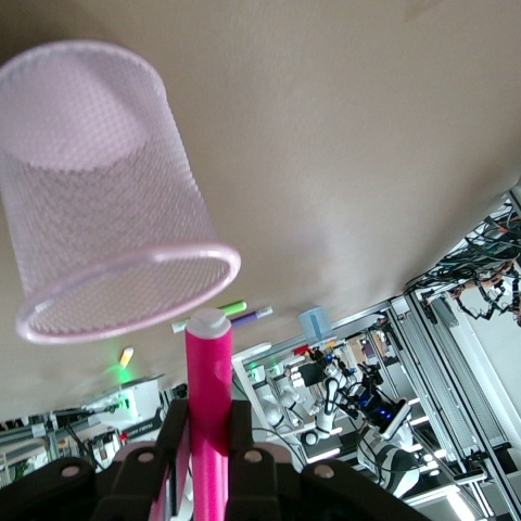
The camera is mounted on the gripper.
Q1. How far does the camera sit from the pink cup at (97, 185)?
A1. 13.7 centimeters.

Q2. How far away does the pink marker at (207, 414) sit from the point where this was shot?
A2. About 14.4 centimeters from the camera.

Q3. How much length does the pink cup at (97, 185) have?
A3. It comes to about 12.6 centimeters.

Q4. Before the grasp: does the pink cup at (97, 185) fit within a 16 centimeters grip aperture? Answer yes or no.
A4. yes

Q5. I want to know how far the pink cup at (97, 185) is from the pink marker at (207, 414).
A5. Approximately 8.5 centimeters.

